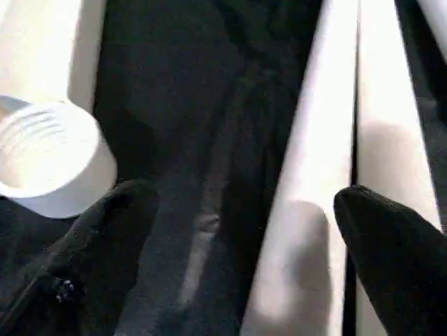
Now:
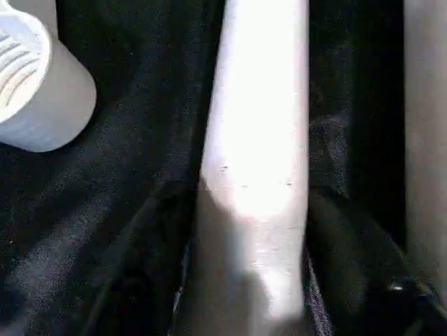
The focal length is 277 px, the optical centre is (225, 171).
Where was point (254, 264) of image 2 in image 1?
out of view
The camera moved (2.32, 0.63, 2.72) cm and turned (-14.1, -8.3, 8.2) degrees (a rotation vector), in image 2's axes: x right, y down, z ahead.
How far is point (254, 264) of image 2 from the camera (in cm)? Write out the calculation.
Match in image 1: out of view, so can't triangulate
Depth by eye ≈ 8.3 cm
